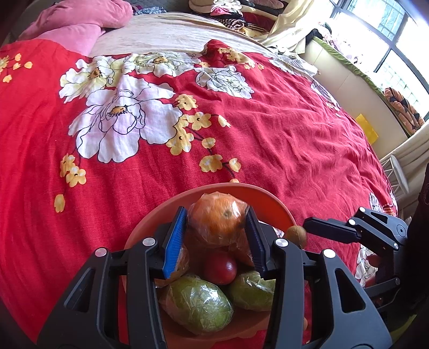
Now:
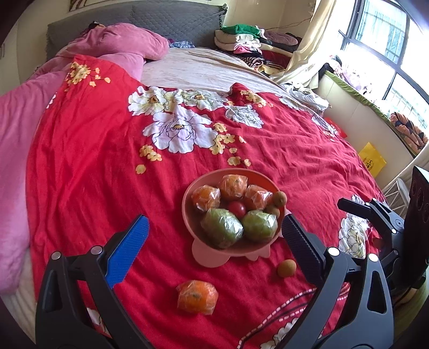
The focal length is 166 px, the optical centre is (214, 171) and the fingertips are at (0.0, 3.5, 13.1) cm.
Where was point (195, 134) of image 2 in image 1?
[144, 119]
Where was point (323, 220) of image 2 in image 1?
[344, 247]
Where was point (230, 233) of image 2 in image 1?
[212, 328]
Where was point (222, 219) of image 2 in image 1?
[194, 313]
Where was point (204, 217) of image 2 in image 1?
[165, 297]
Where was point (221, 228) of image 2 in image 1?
[196, 325]
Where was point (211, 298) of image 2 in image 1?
out of view
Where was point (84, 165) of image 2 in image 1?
[7, 202]
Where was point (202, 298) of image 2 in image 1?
out of view
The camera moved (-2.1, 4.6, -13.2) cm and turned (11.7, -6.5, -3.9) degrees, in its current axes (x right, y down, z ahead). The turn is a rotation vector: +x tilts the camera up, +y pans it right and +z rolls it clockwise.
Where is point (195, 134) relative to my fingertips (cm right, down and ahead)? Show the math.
In image 1: (144, 119)
Lens distortion: too large to triangulate
Estimated depth ≈ 32.4 cm
Right of the camera ≈ -3.8 cm
Down from the camera ≈ -7.4 cm
From the fingertips = (right, down, depth) − fingertips = (-3.8, -7.4, 32.4) − (0.0, 3.5, 13.1) = (-3.8, -10.9, 19.3) cm
Between the fingers? no
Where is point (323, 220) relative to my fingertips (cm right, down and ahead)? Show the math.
In image 1: (344, 247)
Lens distortion: too large to triangulate
Estimated depth ≈ 23.2 cm
Right of the camera ≈ 19.0 cm
Down from the camera ≈ 8.4 cm
From the fingertips = (right, down, depth) − fingertips = (19.0, 8.4, 23.2) − (0.0, 3.5, 13.1) = (19.0, 4.9, 10.1) cm
Between the fingers? no
